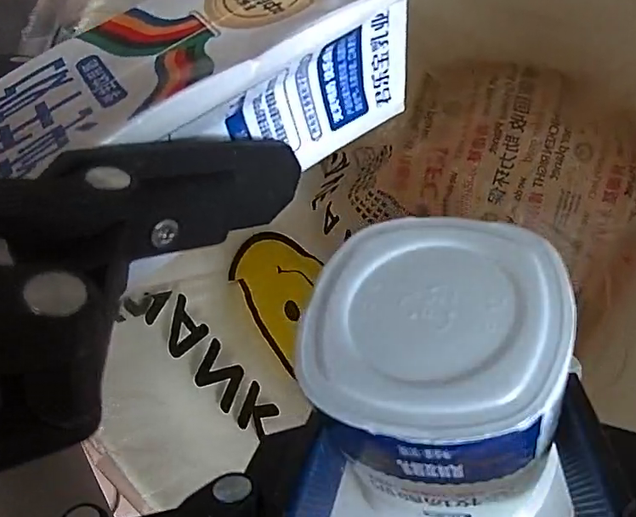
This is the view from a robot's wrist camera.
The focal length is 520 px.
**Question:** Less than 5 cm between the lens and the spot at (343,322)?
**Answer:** no

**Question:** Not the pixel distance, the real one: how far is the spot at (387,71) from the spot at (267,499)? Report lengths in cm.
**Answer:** My estimate is 9.2 cm.

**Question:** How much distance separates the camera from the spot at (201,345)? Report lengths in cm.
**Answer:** About 21.8 cm from the camera.

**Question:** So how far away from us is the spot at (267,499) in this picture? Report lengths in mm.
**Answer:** Close to 79 mm.

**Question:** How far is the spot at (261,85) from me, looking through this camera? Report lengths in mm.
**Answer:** Approximately 99 mm.

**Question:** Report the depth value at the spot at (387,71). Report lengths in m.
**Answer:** 0.114 m, roughly.

